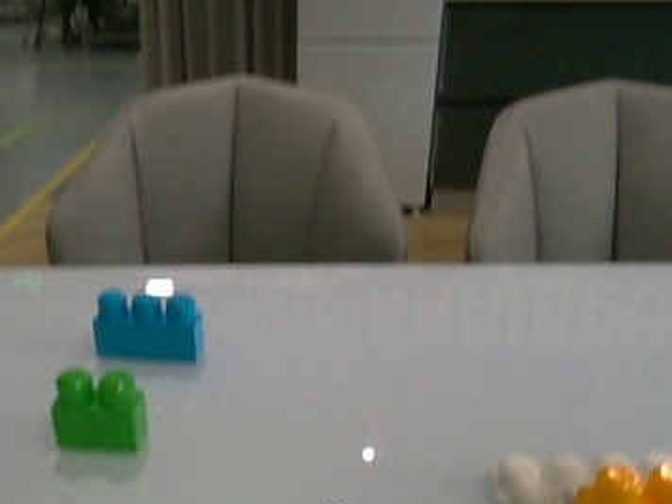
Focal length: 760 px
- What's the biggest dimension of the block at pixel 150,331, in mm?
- Physically, the block at pixel 150,331 is about 97mm in length.
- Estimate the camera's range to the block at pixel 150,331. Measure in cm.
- The block at pixel 150,331 has a depth from the camera of 67.8cm.
